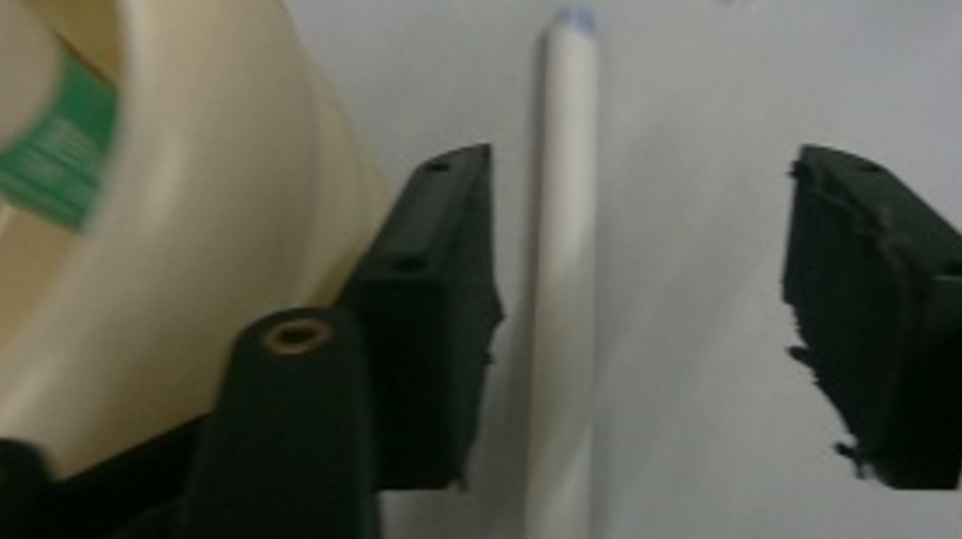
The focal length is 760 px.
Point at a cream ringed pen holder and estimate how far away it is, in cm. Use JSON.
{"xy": [40, 334], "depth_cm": 6.9}
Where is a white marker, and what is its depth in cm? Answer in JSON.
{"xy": [561, 432], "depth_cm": 15.8}
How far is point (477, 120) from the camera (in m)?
0.18
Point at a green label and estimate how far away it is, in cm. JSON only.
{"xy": [47, 169], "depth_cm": 10.8}
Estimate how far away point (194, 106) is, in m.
0.08
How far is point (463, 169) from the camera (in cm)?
10.1
